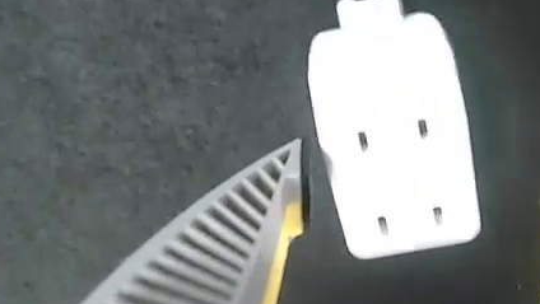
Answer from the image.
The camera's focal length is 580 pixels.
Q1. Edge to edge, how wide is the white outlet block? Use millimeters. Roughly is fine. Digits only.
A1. 28

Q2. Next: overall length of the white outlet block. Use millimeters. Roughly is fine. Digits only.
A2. 50

